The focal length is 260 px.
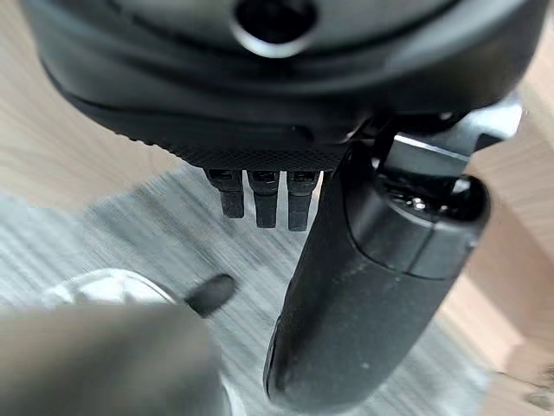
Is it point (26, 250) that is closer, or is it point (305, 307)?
point (305, 307)

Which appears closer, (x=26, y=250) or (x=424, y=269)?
(x=424, y=269)

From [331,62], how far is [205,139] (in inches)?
1.36

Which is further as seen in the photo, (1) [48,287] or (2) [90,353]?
(1) [48,287]

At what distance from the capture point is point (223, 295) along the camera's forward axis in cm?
55.4

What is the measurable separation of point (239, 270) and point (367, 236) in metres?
0.54

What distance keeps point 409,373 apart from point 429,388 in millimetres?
67

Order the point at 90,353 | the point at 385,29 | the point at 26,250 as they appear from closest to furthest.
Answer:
the point at 385,29, the point at 90,353, the point at 26,250

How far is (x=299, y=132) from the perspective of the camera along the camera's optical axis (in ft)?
0.20

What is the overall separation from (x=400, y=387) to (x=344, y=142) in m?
0.72

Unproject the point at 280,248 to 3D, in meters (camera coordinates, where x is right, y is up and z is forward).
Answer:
(-0.019, -0.068, 0.592)

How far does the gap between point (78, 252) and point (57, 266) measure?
4.4 cm

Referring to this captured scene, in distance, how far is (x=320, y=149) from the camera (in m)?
0.08

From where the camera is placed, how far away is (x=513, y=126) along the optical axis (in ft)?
0.18

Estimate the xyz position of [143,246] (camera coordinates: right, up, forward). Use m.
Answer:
(-0.299, -0.058, 0.540)

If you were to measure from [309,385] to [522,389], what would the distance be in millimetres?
727

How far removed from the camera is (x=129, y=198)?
1.788 ft

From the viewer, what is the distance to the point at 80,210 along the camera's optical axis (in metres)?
0.53

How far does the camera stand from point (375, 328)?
67 mm

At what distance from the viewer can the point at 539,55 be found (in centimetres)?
19.1

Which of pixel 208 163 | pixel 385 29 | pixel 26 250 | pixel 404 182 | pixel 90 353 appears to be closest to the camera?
pixel 385 29

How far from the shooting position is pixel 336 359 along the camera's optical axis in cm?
7.7

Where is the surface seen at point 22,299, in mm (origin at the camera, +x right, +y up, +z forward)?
(-505, -154, 495)
